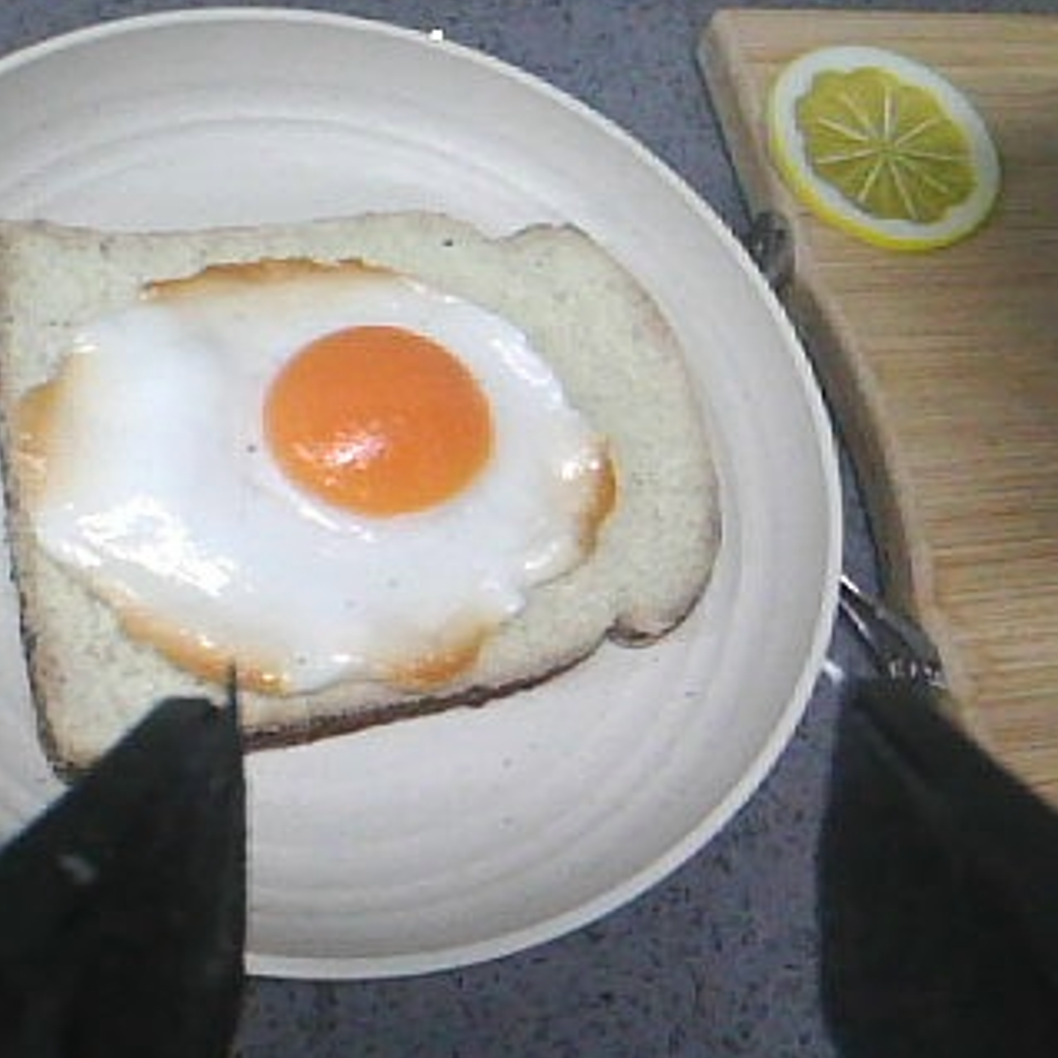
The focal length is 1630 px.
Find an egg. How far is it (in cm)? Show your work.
Pixel: (314, 470)
Edges: (139, 296), (485, 642)
Size in the image = √((485 - 139)² + (642 - 296)²) = 489 px
Real size ≈ 9.0 cm
Distance = focal length · real size / size in the image = 1630 · 9.0 / 489 = 30.0 cm
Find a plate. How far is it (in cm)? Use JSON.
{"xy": [447, 836], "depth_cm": 28.5}
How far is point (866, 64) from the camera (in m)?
0.396
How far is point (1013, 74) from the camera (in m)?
0.413
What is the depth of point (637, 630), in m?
0.306
